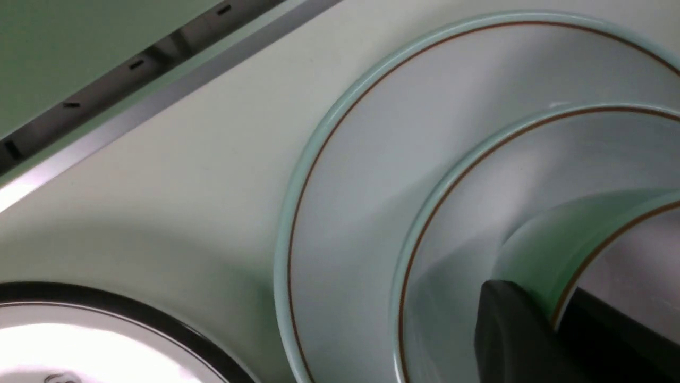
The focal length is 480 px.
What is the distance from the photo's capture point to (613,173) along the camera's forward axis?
0.588 ft

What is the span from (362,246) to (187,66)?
0.299 ft

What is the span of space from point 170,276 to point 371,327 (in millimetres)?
77

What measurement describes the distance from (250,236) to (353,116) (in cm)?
5.9

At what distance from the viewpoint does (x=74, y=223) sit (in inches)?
6.98

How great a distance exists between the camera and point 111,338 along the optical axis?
16.4cm

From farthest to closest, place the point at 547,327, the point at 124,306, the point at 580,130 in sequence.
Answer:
the point at 580,130
the point at 124,306
the point at 547,327

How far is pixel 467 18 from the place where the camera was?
180mm

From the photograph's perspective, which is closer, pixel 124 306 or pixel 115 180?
pixel 124 306

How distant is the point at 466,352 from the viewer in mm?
177

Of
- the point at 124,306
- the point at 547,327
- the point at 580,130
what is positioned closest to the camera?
the point at 547,327

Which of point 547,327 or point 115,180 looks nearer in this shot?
point 547,327

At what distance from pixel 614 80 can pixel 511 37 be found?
0.042m

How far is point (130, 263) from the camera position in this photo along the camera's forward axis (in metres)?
0.179

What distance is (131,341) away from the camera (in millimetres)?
164

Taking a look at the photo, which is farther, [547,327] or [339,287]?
[339,287]

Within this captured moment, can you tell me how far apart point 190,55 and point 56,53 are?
4.7 centimetres

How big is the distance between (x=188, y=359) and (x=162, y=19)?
0.390 feet

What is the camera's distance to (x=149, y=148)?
17.8cm

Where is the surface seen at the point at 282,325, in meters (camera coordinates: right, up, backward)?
(-0.020, -0.044, -0.165)

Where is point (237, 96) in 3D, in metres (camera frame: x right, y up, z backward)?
(-0.039, 0.038, -0.179)

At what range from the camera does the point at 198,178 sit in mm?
179

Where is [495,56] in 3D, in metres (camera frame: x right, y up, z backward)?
(0.054, 0.049, -0.168)
